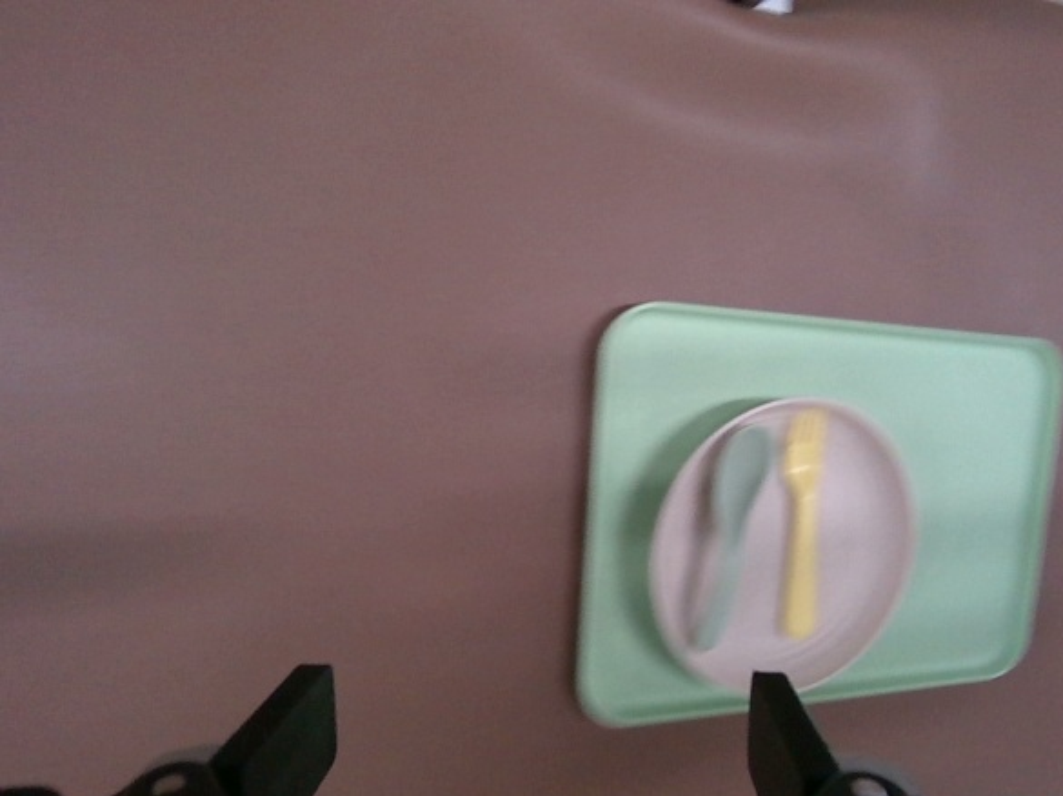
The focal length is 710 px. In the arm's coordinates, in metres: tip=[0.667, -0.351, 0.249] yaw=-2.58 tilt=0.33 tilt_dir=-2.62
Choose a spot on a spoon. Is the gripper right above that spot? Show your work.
Spoon: at (745, 458)
Spot straight below the gripper: (424, 514)
Offset right in the picture ~ 0.191 m
Offset up in the picture ~ 0.023 m
Picture right, in the arm's axes = (cos(yaw), sin(yaw)) = (cos(-2.58), sin(-2.58)) = (-0.846, -0.533)
Picture up, in the arm's axes = (-sin(yaw), cos(yaw)) = (0.533, -0.846)
Move = offset right * picture right + offset up * picture up = 0.191 * (-0.846, -0.533) + 0.023 * (0.533, -0.846) = (-0.149, -0.121) m
Goal = tip + move = (0.667, -0.351) + (-0.149, -0.121) = (0.518, -0.472) m
Length of the move = sqrt((-0.149)**2 + (-0.121)**2) = 0.192 m
Lined up (within 0.02 m)? 0.192 >= 0.02, so no
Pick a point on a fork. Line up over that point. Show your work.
Fork: at (809, 426)
Spot straight below the gripper: (424, 514)
Offset right in the picture ~ 0.238 m
Offset up in the picture ~ 0.042 m
Picture right, in the arm's axes = (cos(yaw), sin(yaw)) = (cos(-2.58), sin(-2.58)) = (-0.846, -0.533)
Picture up, in the arm's axes = (-sin(yaw), cos(yaw)) = (0.533, -0.846)
Move = offset right * picture right + offset up * picture up = 0.238 * (-0.846, -0.533) + 0.042 * (0.533, -0.846) = (-0.179, -0.162) m
Goal = tip + move = (0.667, -0.351) + (-0.179, -0.162) = (0.488, -0.513) m
Length of the move = sqrt((-0.179)**2 + (-0.162)**2) = 0.241 m
Lined up to begin with (within 0.02 m)? 0.241 >= 0.02, so no
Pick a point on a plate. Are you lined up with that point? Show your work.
Plate: at (865, 553)
Spot straight below the gripper: (424, 514)
Offset right in the picture ~ 0.287 m
Offset up in the picture ~ -0.047 m
Picture right, in the arm's axes = (cos(yaw), sin(yaw)) = (cos(-2.58), sin(-2.58)) = (-0.846, -0.533)
Picture up, in the arm's axes = (-sin(yaw), cos(yaw)) = (0.533, -0.846)
Move = offset right * picture right + offset up * picture up = 0.287 * (-0.846, -0.533) + (-0.047) * (0.533, -0.846) = (-0.268, -0.113) m
Goal = tip + move = (0.667, -0.351) + (-0.268, -0.113) = (0.399, -0.464) m
Length of the move = sqrt((-0.268)**2 + (-0.113)**2) = 0.291 m
Lined up (within 0.02 m)? 0.291 >= 0.02, so no
